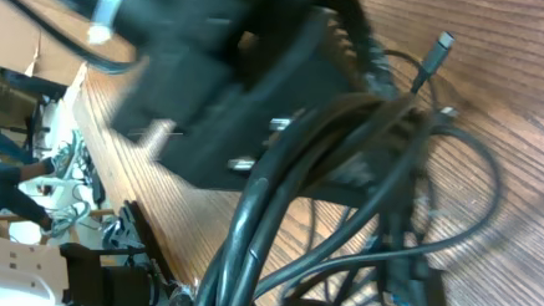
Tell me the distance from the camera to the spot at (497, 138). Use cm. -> It's roughly 29.6 cm from the lens.
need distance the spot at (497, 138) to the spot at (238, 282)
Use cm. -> Just about 27.3 cm.
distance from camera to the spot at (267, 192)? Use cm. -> Around 8.2 cm.
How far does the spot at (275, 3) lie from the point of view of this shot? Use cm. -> Somewhere near 11.8 cm.
